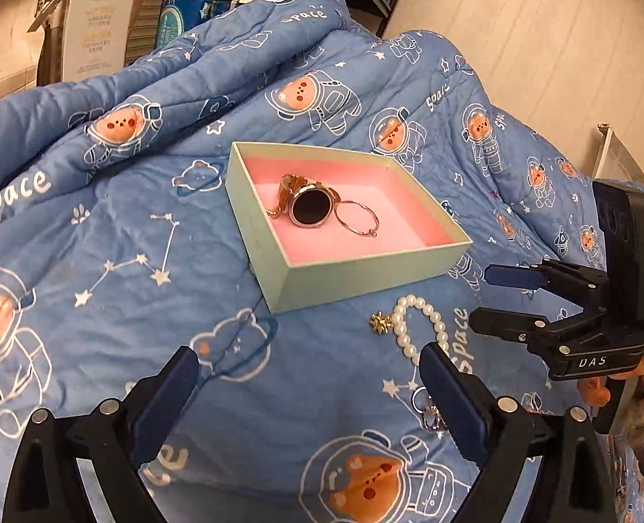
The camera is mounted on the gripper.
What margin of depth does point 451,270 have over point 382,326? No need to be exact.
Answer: 0.09 metres
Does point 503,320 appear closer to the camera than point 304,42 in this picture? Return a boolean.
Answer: true
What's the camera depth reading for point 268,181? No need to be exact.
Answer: 0.28 metres
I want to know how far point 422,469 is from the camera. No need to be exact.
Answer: 0.13 metres
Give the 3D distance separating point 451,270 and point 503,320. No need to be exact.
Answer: 0.15 metres
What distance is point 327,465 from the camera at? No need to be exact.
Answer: 0.12 metres
